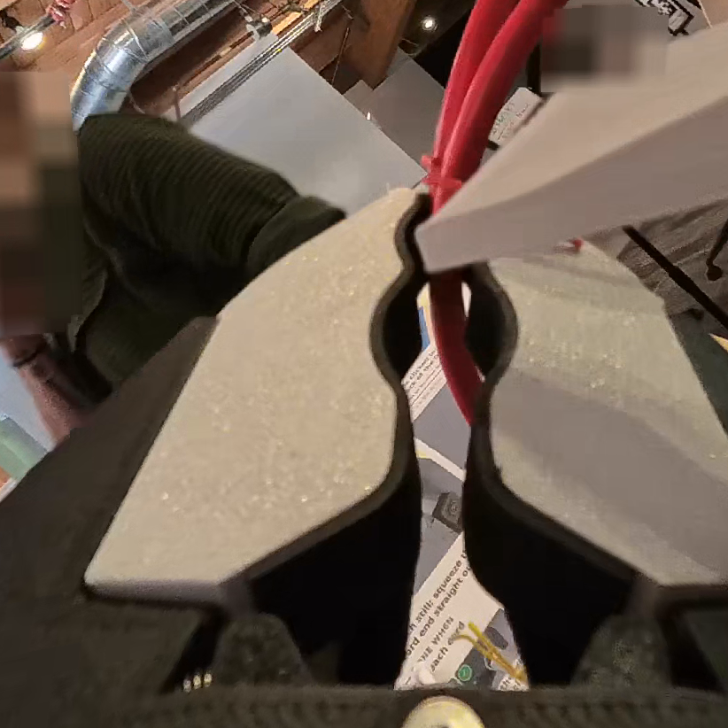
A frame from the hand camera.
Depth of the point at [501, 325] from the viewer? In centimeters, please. 9.4 centimeters
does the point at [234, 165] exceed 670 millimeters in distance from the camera yes
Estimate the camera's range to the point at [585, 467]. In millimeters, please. 74 millimeters
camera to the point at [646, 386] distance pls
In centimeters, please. 8.1 centimeters
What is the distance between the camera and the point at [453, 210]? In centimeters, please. 8.5 centimeters
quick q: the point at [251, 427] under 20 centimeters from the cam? yes
